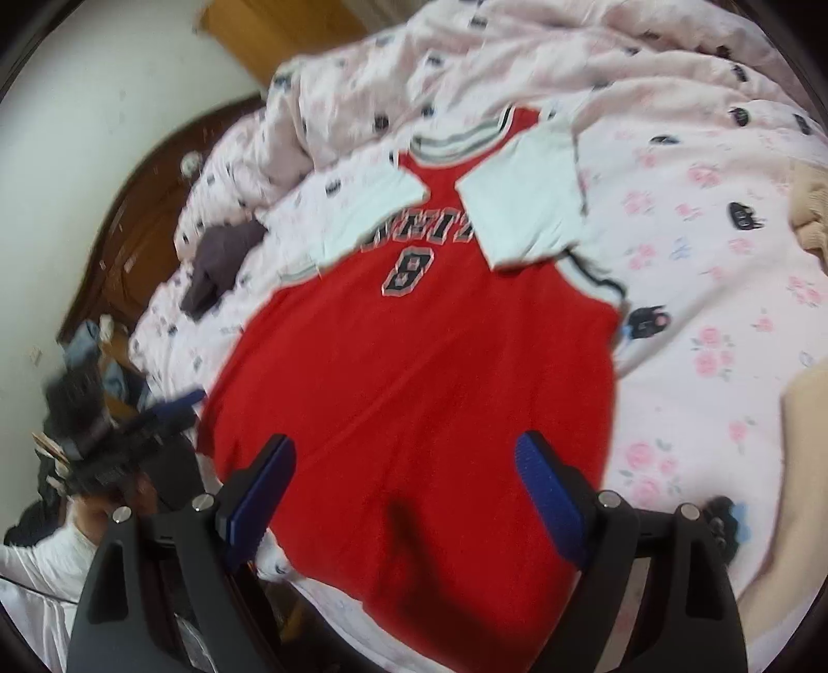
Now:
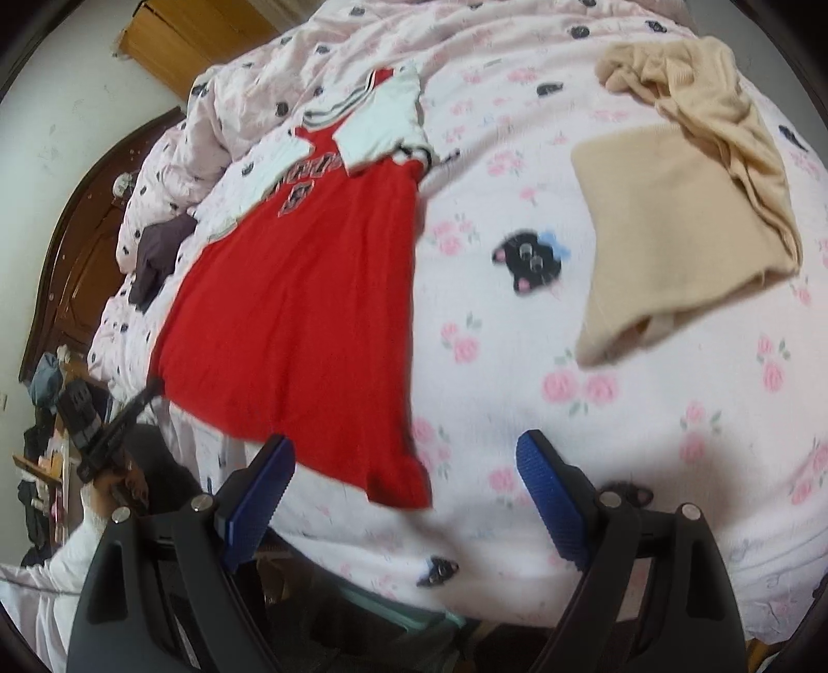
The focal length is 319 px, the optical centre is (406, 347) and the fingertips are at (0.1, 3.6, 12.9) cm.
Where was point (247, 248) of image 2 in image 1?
[335, 327]
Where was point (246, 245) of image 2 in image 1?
[335, 322]
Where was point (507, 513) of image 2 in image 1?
out of view
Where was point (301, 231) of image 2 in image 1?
[421, 338]
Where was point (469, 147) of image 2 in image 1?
[676, 311]
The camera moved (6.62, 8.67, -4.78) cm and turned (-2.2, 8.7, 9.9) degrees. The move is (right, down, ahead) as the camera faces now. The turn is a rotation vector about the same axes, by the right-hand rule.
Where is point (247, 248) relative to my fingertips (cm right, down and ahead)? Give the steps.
Same point in image 1: (335, 327)
Lens distortion: too large to triangulate
Depth ≈ 27.9 cm
Right of the camera ≈ -15.9 cm
Down from the camera ≈ -9.9 cm
Offset = (right, down, depth) - fingertips = (-15.9, -9.9, 27.9) - (0.1, 3.6, 12.9) = (-16.0, -13.5, 15.0) cm
Between the fingers? no
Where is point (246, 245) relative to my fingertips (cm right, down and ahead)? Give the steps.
Same point in image 1: (335, 322)
Lens distortion: too large to triangulate
Depth ≈ 28.3 cm
Right of the camera ≈ -16.2 cm
Down from the camera ≈ -10.4 cm
Offset = (right, down, depth) - fingertips = (-16.2, -10.4, 28.3) - (0.1, 3.6, 12.9) = (-16.3, -14.0, 15.4) cm
Between the fingers? no
